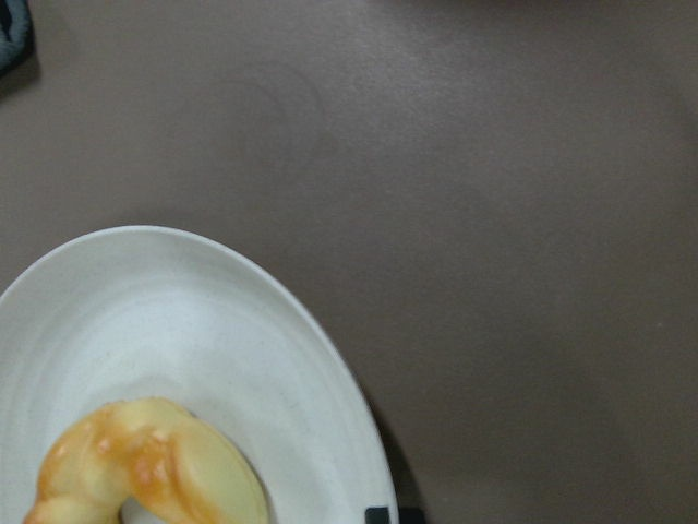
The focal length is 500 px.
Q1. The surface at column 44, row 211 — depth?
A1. 23cm.

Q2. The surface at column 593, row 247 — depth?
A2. 17cm.

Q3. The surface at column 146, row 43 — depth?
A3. 22cm.

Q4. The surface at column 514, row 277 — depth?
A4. 18cm.

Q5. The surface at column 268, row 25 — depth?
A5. 21cm.

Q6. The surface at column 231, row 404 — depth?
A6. 19cm.

